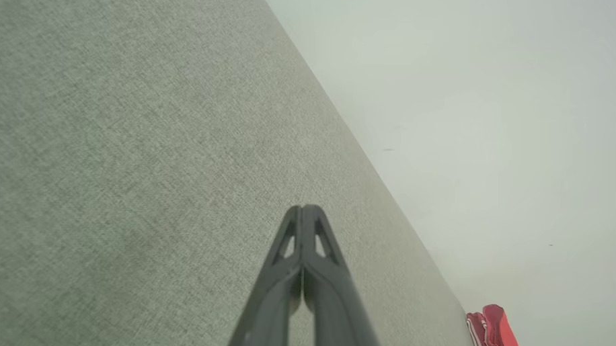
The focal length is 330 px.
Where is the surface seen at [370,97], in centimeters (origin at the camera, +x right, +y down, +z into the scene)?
(11.3, -13.4, 60.6)

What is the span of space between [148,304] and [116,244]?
0.03 meters

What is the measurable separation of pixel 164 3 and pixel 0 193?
182 millimetres

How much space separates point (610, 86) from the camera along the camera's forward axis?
0.55m

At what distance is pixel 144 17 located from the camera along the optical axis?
0.22 m

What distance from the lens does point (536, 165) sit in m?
0.63

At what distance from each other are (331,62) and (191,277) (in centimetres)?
49.6

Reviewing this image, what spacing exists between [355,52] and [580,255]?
0.69 meters

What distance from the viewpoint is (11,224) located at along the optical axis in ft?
0.38

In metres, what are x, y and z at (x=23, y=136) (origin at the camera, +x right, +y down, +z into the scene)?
(-0.117, -0.016, 0.130)

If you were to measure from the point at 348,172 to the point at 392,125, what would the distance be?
0.894ft

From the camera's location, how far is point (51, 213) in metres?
0.13

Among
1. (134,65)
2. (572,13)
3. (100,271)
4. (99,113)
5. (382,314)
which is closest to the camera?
(100,271)

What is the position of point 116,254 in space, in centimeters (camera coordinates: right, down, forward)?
(-8.5, 3.6, 13.9)

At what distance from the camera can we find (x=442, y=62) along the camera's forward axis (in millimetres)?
563

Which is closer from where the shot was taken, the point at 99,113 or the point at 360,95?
the point at 99,113

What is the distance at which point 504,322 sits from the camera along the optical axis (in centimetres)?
57.7

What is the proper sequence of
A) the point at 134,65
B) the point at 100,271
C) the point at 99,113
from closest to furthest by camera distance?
the point at 100,271 → the point at 99,113 → the point at 134,65

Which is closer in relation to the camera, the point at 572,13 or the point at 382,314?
the point at 382,314

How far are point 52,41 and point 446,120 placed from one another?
0.59 metres

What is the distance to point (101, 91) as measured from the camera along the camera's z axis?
0.17 m

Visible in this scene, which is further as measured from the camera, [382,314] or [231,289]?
[382,314]

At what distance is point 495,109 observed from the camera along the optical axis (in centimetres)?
59.0
